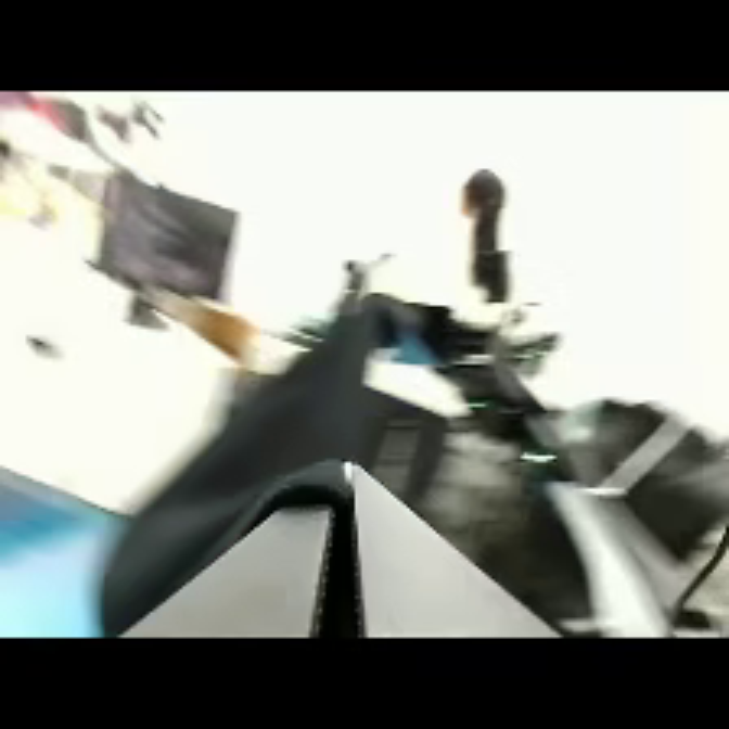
- distance from camera to pixel column 27, row 567 (metres): 1.1
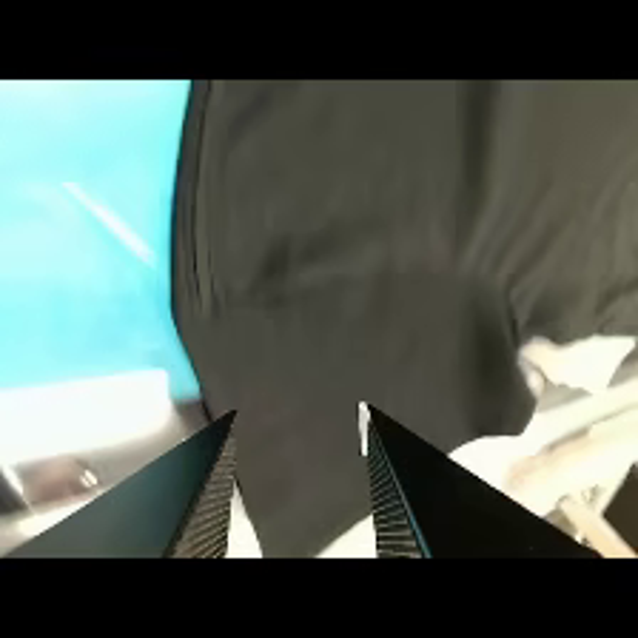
- distance from camera to pixel column 605, row 277 (metres): 0.5
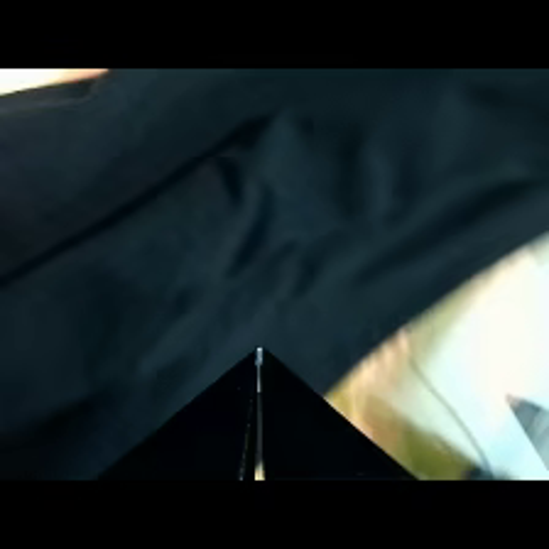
- distance from camera to pixel column 327, row 246 (metres): 0.3
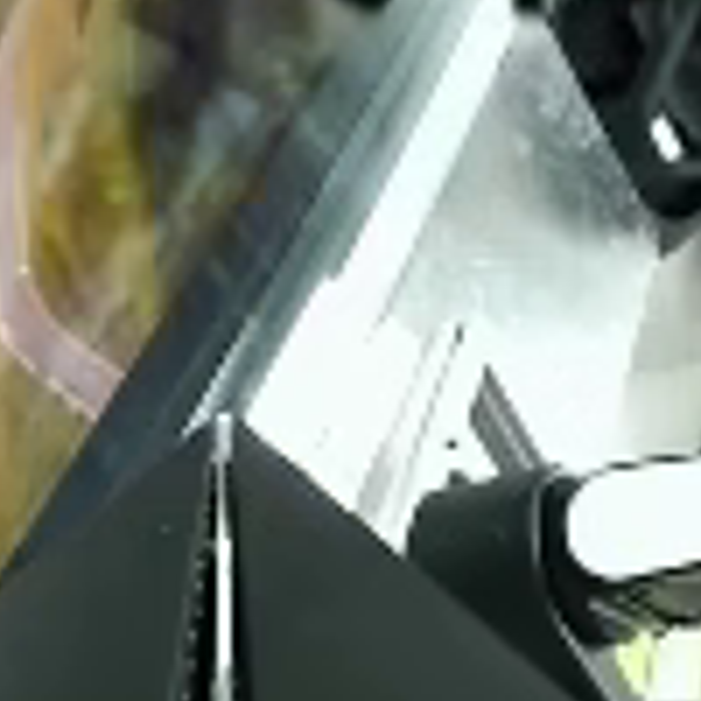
- distance from camera to pixel column 655, row 80 (metres): 2.1
